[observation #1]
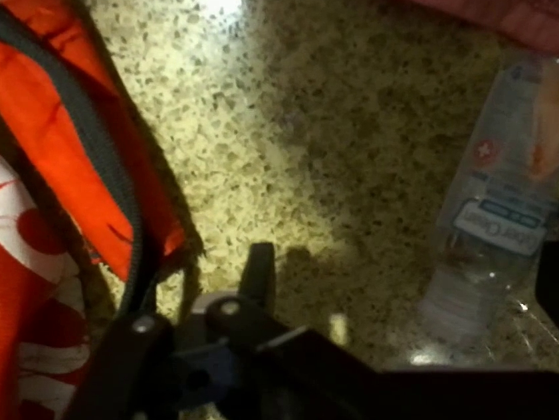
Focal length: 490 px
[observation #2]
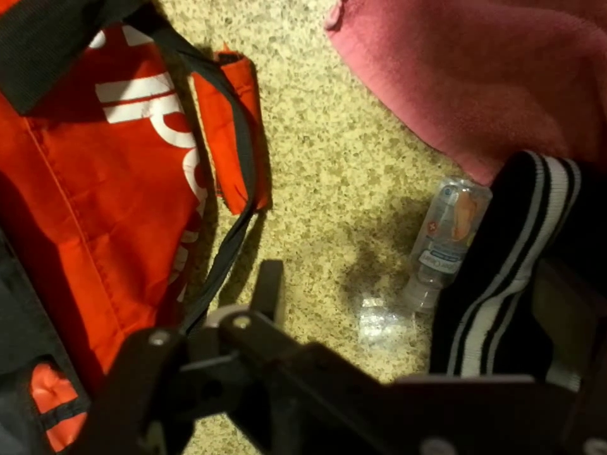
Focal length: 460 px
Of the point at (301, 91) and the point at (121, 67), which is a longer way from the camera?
The point at (301, 91)

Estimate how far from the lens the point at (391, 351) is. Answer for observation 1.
19.7 cm

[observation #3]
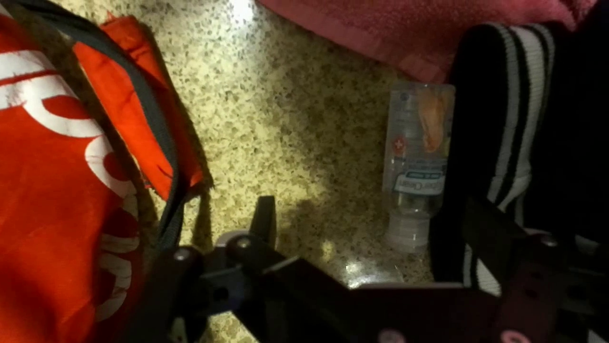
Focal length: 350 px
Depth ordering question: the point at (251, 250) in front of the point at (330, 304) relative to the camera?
No

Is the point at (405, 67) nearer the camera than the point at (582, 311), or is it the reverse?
The point at (582, 311)

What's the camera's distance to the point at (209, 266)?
11.0 cm

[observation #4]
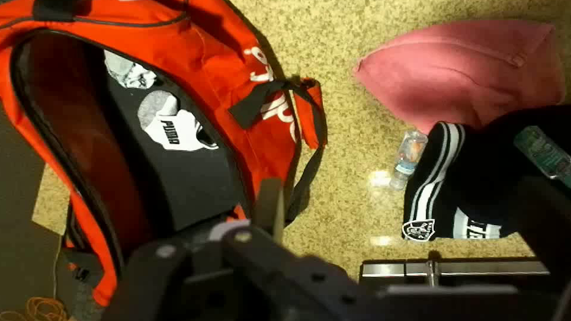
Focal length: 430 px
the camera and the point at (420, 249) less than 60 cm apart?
No

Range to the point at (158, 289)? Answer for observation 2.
31.1 cm

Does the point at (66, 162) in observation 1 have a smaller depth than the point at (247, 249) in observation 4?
No

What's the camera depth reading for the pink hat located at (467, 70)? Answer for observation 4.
56.5 cm

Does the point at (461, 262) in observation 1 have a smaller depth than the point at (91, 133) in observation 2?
Yes

